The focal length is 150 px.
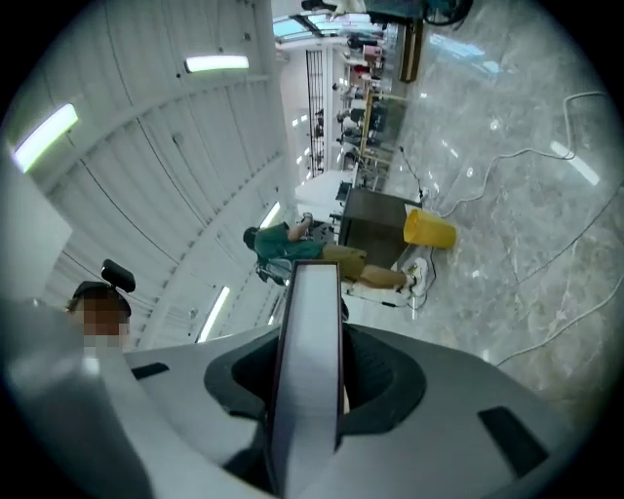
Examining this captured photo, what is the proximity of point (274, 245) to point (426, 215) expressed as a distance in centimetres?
107.0

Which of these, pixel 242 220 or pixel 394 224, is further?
pixel 242 220

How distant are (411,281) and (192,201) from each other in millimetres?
2815

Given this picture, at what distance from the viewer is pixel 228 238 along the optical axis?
269.1cm

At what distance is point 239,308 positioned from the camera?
347.0 centimetres

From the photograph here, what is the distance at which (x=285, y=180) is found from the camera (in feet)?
14.085

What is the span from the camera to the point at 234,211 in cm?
256.0

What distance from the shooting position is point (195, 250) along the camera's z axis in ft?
6.293

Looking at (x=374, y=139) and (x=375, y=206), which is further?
(x=374, y=139)

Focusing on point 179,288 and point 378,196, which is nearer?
point 378,196

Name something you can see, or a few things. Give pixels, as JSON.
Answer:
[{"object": "white page block", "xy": [310, 341]}]

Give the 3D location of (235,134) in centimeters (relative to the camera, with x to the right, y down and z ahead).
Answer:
(-141.7, -210.6, 204.7)

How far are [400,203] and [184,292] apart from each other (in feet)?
10.440

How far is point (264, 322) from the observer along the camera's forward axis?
5.103 m

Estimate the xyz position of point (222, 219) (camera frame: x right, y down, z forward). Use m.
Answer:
(-1.613, -0.556, 2.328)

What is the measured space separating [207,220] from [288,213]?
10.121 feet

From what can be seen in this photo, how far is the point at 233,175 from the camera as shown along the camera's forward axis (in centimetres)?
237.3

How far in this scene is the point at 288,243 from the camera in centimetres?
115.8
